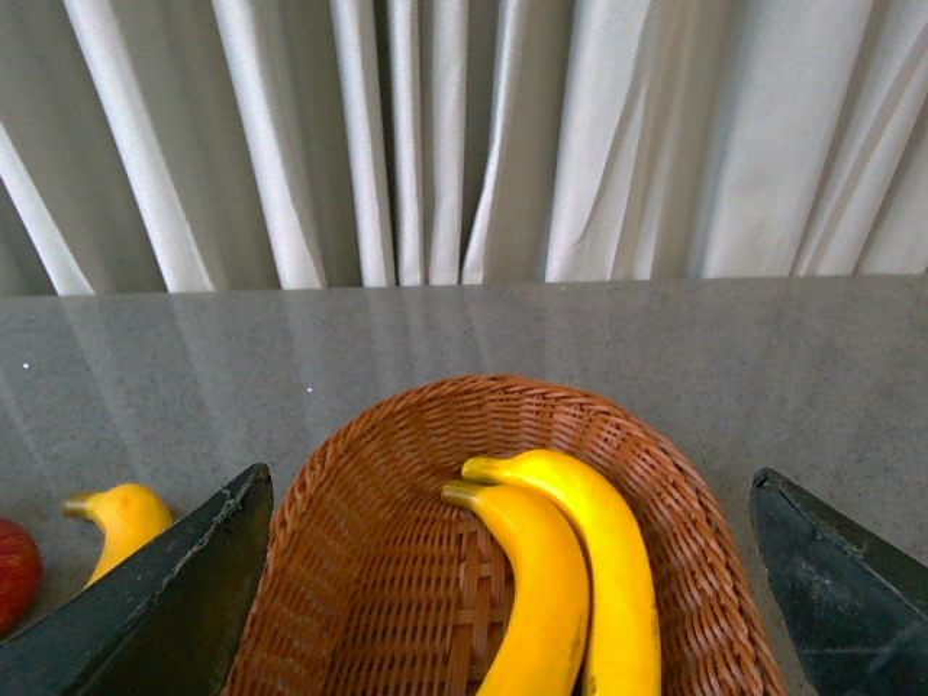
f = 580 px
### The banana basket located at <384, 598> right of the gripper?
No

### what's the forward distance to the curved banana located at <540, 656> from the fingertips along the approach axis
7.4 cm

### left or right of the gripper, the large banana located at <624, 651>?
Right

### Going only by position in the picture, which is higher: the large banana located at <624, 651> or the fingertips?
The fingertips

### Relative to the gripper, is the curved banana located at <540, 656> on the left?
No

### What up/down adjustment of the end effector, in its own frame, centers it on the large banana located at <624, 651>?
17.3 cm down

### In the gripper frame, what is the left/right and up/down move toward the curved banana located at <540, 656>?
2.5 cm to the right and 16.8 cm down

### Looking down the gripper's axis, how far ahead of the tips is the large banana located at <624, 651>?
7.9 cm

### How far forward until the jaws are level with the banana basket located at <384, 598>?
13.9 cm

